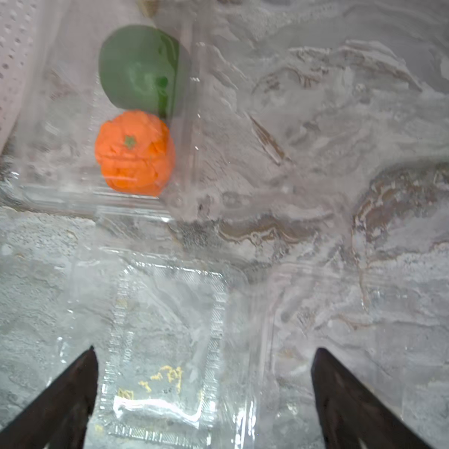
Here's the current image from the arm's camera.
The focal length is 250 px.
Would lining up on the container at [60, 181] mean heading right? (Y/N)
N

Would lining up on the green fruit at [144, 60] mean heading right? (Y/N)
N

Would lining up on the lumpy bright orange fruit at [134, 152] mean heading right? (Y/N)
N

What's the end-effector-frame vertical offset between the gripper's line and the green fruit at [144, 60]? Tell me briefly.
Estimate: 10.3 cm up.

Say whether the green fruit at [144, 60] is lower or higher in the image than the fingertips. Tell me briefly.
In the image, the green fruit at [144, 60] appears higher than the fingertips.

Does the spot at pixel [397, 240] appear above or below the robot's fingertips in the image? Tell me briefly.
The spot at pixel [397, 240] appears above the robot's fingertips in the image.

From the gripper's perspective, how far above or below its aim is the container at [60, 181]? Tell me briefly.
Approximately 1.1 cm up.

